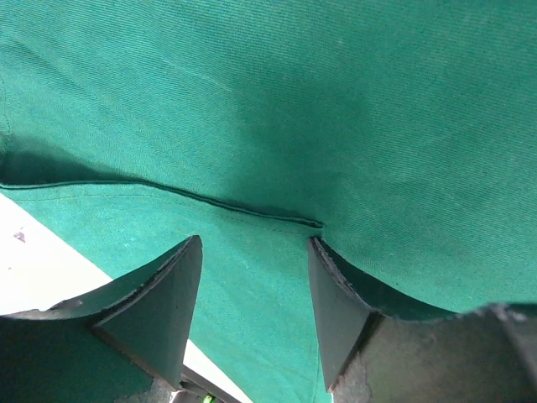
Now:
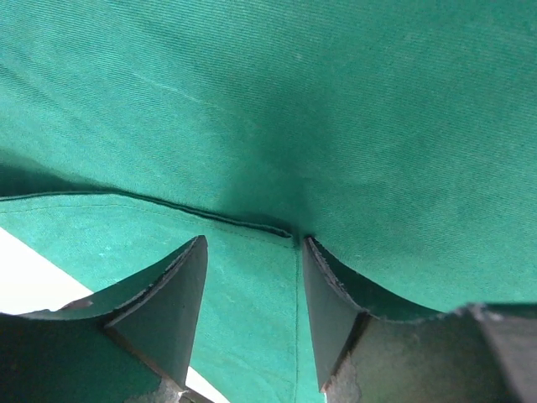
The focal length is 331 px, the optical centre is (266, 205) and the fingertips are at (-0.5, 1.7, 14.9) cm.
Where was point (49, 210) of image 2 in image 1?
[76, 199]
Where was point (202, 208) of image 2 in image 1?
[228, 201]
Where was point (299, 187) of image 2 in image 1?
[332, 182]
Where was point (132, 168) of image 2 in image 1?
[159, 159]
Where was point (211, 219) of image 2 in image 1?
[237, 212]
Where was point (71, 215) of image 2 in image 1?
[97, 204]
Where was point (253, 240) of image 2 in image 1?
[280, 234]
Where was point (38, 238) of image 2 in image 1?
[65, 227]
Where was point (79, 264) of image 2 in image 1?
[104, 254]
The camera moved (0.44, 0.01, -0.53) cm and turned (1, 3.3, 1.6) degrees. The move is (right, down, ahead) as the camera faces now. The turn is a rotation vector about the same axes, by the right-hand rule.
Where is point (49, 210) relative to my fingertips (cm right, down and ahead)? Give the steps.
Match in image 1: (76, 199)
Lens distortion: small
Without the rotation = (76, 199) rotated by (-1, -3.3, -1.6) degrees = (50, 210)
Disparity in x = 50 - 49 = 1 px, too small to triangulate
Estimated depth ≈ 17.6 cm
Right of the camera ≈ -11.7 cm
Down from the camera ≈ 0.3 cm
Offset = (right, down, depth) - fingertips = (-11.7, 0.3, 17.6) - (-0.5, 1.7, 14.9) = (-11.2, -1.4, 2.7) cm
Between the fingers? no
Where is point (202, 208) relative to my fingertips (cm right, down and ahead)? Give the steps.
Match in image 1: (228, 201)
Lens distortion: small
Without the rotation = (228, 201) rotated by (-1, -3.3, -1.6) degrees = (209, 208)
Disparity in x = 209 - 202 = 7 px, too small to triangulate
Estimated depth ≈ 16.1 cm
Right of the camera = (x - centre x) × depth / focal length = (202 - 266) × 16.1 / 331 = -3.1 cm
Down from the camera = (y - centre y) × depth / focal length = (208 - 205) × 16.1 / 331 = 0.1 cm
Offset = (right, down, depth) - fingertips = (-3.1, 0.1, 16.1) - (-0.5, 1.7, 14.9) = (-2.6, -1.6, 1.2) cm
Between the fingers? no
